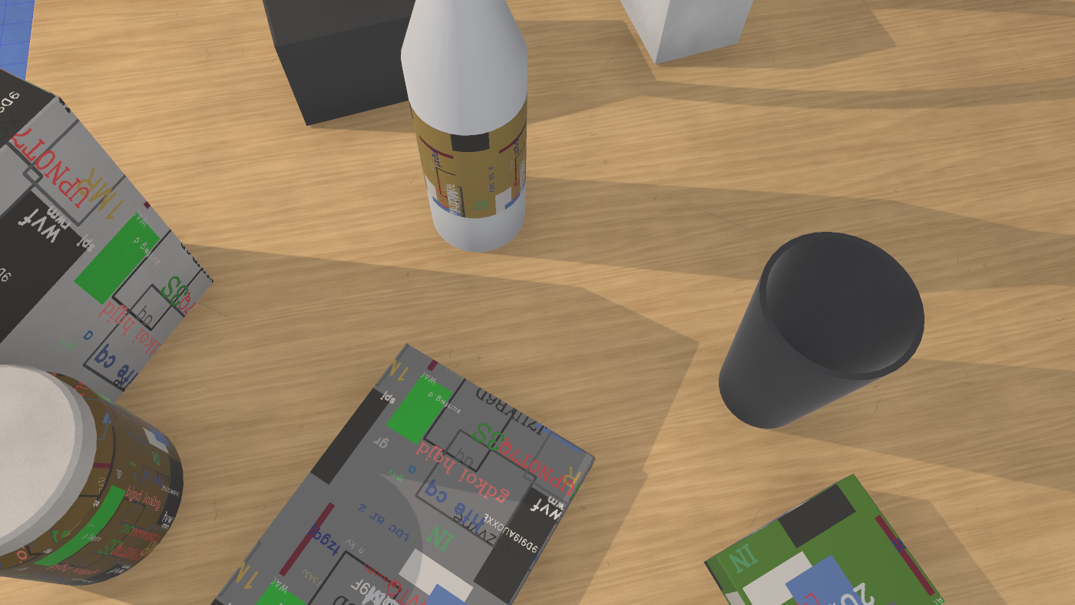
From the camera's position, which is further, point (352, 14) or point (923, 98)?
point (923, 98)

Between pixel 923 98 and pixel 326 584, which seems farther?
pixel 923 98

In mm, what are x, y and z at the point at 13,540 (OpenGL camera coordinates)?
(-206, -94, -283)

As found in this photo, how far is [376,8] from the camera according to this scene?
1.436 ft

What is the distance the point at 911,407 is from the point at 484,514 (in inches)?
9.93

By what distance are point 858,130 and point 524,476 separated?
1.104ft

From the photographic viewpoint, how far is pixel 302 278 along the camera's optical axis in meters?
0.442

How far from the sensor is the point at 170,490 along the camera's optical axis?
36.7cm

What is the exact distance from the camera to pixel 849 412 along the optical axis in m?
0.414

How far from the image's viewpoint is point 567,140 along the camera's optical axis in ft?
1.613

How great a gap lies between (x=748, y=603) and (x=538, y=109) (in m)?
0.336

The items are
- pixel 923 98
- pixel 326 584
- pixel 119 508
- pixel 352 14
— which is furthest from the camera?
pixel 923 98

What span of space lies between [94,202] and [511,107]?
0.197m

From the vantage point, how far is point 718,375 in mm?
421

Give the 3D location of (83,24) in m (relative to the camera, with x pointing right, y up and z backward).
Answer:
(-0.332, 0.204, -0.526)

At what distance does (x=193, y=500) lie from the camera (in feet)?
1.259

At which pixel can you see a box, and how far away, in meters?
(824, 557), 0.353 meters

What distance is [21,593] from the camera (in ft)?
1.188
